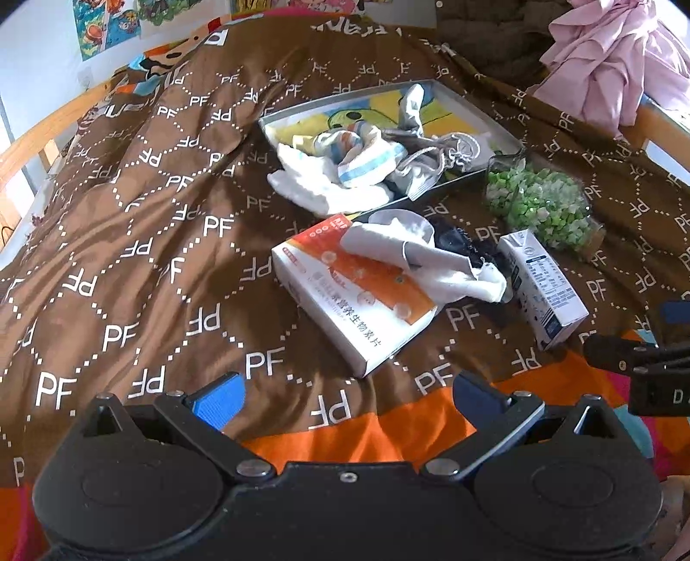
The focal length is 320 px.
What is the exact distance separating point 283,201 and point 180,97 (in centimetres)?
28.5

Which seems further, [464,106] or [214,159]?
[464,106]

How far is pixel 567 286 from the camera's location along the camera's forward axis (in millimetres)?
249

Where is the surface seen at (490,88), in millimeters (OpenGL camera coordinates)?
(271, 402, -481)

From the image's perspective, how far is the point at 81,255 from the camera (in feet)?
0.733

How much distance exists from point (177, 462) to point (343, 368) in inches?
7.88

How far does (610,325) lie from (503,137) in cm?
34.6

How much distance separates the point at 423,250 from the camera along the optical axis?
226 mm

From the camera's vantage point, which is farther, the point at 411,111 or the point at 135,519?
the point at 411,111

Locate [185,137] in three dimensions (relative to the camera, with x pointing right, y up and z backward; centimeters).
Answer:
(-23.7, 23.2, -38.0)

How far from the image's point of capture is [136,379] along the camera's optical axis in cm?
21.5

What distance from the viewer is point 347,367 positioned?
252 mm

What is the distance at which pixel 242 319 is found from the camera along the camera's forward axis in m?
0.268

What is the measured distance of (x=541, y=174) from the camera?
0.335m

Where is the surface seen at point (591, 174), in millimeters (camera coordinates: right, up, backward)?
(354, 180, -346)

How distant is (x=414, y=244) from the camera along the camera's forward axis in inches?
8.88

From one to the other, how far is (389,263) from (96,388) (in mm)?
254

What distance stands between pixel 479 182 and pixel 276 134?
307mm

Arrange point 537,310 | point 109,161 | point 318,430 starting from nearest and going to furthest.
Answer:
point 318,430, point 537,310, point 109,161

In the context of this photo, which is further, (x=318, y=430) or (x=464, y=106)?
(x=464, y=106)

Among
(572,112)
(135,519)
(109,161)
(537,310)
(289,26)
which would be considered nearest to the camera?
(135,519)

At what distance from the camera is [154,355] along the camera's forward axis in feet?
0.764

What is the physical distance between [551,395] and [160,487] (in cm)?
28.4
